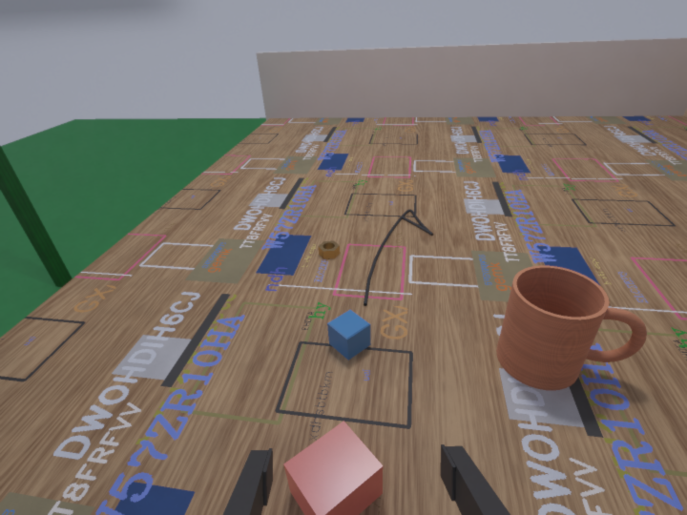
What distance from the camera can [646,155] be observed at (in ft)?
2.607

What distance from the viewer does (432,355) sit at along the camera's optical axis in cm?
38.3

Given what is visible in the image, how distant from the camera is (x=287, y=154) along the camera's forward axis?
904mm

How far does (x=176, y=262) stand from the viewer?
1.782 feet

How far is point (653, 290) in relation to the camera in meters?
0.448

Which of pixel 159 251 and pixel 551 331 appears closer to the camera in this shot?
pixel 551 331

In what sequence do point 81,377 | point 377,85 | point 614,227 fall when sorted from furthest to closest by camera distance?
1. point 377,85
2. point 614,227
3. point 81,377

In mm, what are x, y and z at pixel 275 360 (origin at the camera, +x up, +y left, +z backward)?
(-102, 68, -387)

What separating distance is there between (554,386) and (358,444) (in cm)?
18.8

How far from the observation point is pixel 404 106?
1.117m

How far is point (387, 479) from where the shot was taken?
28.6cm

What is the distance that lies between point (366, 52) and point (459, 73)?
0.841ft

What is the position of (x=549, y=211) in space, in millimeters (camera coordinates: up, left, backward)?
(73, -326, -618)

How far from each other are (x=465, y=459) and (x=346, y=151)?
2.732 feet

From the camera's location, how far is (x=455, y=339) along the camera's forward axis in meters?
0.398

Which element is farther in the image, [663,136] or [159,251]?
[663,136]

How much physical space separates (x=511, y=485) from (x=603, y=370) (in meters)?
0.155
